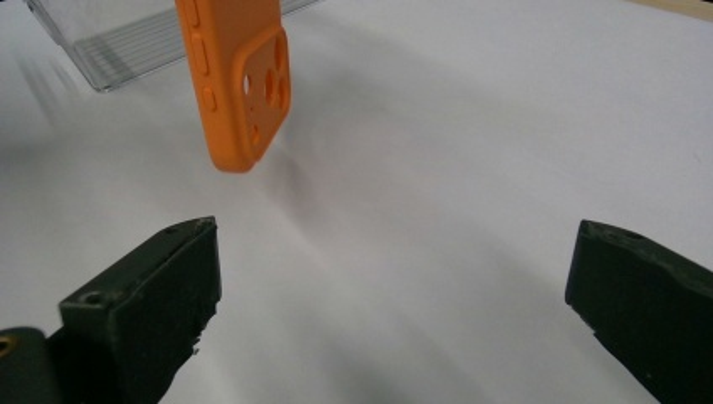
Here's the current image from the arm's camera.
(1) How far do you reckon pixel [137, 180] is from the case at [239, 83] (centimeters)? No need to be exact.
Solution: The real-world distance between pixel [137, 180] and the case at [239, 83] is approximately 13 cm.
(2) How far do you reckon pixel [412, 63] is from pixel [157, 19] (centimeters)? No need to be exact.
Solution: The real-world distance between pixel [412, 63] and pixel [157, 19] is approximately 21 cm.
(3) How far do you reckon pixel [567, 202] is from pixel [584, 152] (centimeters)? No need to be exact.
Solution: The real-world distance between pixel [567, 202] and pixel [584, 152] is approximately 4 cm.
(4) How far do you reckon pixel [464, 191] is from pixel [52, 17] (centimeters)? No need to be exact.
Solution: The real-world distance between pixel [464, 191] and pixel [52, 17] is approximately 28 cm.
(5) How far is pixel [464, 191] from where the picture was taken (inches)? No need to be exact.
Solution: The distance between the lens and pixel [464, 191] is 7 in.
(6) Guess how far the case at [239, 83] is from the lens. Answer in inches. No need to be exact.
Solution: From the viewpoint of this photo, the case at [239, 83] is 5 in away.
